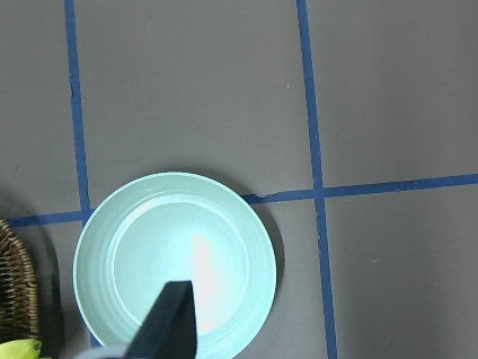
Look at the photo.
How far do the fingertips need to slide left or right to match up with the plate seen at (177, 272)? (Unit: cm) Answer in JSON. Use signs: + is right.
=> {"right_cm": -15.7}
What distance along the pointing axis separates the jaws from the plate seen at (177, 272)? (Unit: cm) Answer in JSON.
=> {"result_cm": 34.4}
